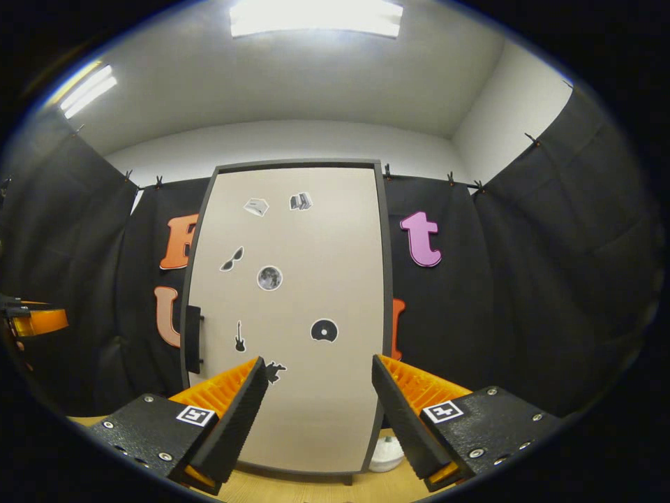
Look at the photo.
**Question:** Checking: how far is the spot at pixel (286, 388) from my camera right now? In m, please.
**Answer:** About 0.29 m

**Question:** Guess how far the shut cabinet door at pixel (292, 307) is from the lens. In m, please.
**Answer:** About 0.33 m

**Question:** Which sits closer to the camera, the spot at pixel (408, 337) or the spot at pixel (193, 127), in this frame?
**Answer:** The spot at pixel (408, 337)

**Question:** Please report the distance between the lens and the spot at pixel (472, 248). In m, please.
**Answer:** About 0.76 m

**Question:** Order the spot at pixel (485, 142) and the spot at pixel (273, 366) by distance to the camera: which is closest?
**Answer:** The spot at pixel (273, 366)

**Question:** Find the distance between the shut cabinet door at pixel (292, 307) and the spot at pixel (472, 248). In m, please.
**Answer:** About 0.76 m

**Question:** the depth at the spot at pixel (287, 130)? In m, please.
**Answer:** About 1.67 m

